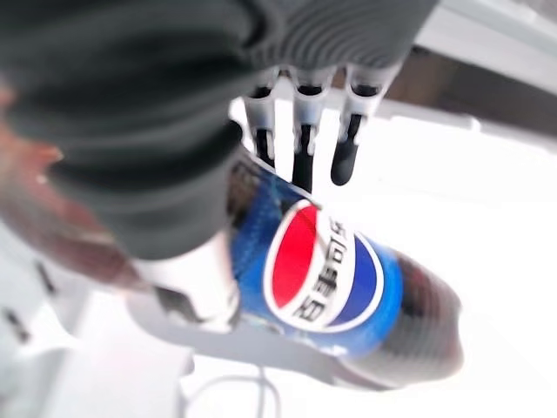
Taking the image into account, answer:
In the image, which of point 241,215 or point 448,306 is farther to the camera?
point 448,306

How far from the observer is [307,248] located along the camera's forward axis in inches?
4.64

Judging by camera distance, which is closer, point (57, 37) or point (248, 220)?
point (57, 37)

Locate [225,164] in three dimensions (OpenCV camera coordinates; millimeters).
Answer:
(-9, -14, 65)

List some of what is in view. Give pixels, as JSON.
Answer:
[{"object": "cola bottle", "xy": [348, 291]}]

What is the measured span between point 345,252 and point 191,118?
0.10m

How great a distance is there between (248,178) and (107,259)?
6.2 cm

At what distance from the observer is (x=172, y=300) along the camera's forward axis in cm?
8.8

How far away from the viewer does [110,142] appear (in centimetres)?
5.2

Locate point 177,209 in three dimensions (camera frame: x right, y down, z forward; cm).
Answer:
(-2.1, -0.3, 6.6)

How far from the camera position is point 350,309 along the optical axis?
12.8 centimetres

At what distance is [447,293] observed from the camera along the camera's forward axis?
6.50 inches

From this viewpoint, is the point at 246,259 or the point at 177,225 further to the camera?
the point at 246,259

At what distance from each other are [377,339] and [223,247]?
3.85 inches

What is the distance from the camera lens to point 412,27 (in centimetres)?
6.7

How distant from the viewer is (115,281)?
104mm

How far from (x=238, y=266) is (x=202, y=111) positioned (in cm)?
6.9

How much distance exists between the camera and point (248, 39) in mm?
55
